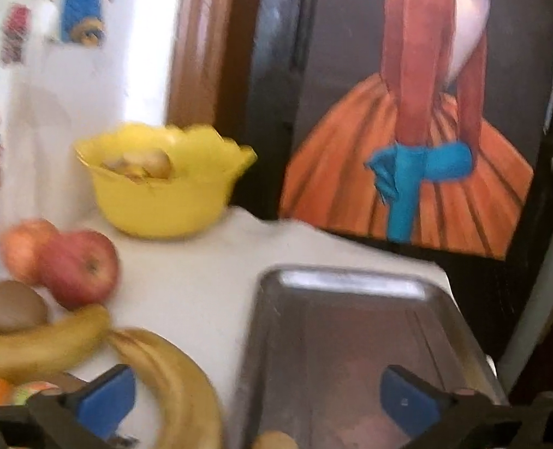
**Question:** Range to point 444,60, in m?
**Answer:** 0.777 m

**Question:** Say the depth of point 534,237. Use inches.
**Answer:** 36.9 in

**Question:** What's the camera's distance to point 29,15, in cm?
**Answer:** 32.0 cm

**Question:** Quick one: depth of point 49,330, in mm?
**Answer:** 246 mm

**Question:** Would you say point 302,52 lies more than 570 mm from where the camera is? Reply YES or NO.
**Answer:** YES

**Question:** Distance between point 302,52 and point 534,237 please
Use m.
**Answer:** 0.756 m

